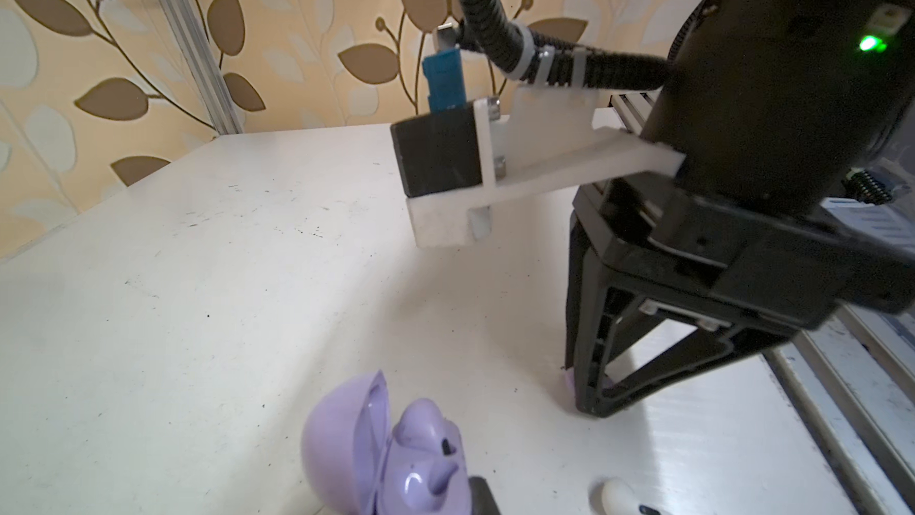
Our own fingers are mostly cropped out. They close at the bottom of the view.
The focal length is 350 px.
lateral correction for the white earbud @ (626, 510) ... right
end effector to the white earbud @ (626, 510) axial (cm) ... 2.1
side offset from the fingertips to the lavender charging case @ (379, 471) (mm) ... left: 12
